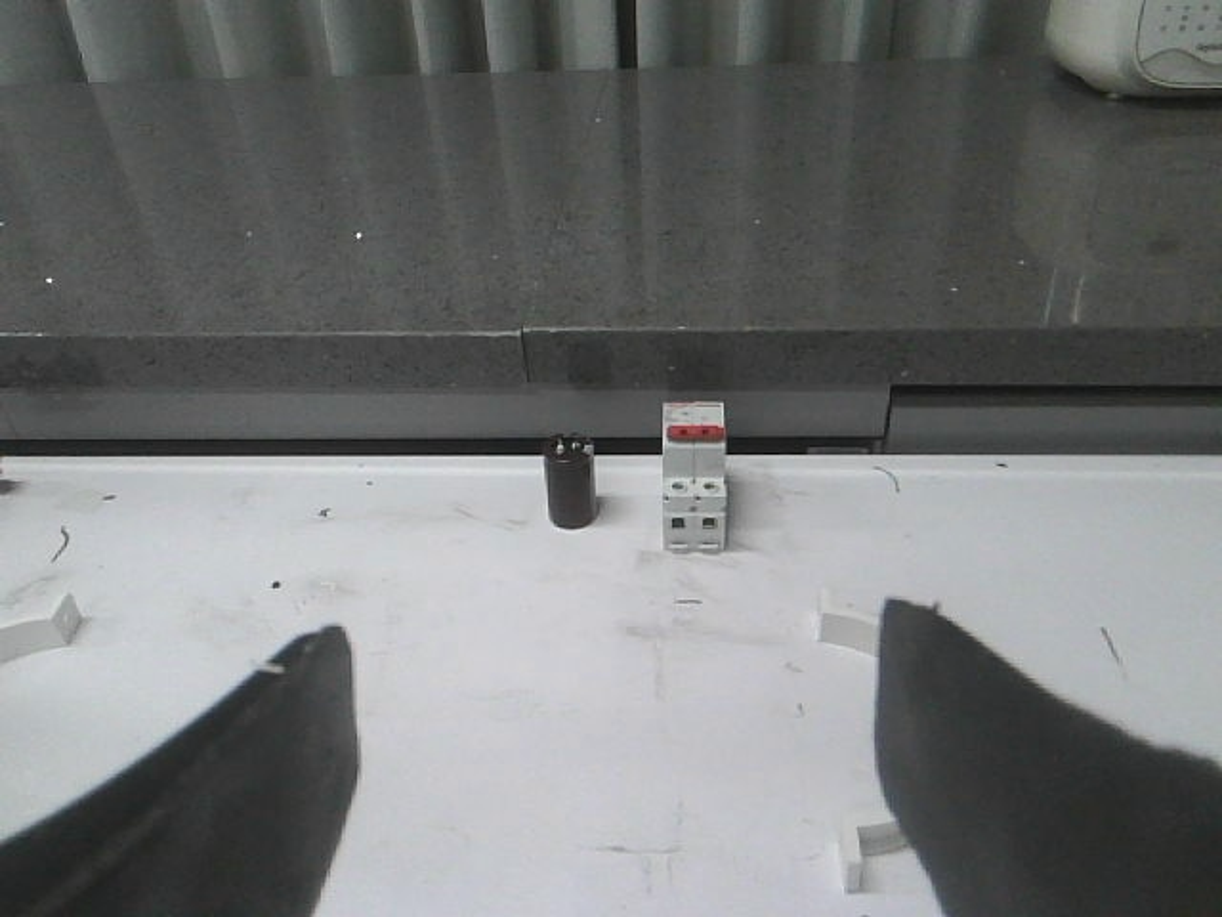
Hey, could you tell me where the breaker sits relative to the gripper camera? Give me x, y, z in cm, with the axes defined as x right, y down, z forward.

[5.0, -0.6, 52.3]

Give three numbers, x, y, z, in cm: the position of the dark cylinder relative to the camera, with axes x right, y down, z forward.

[-2.2, 1.0, 54.2]

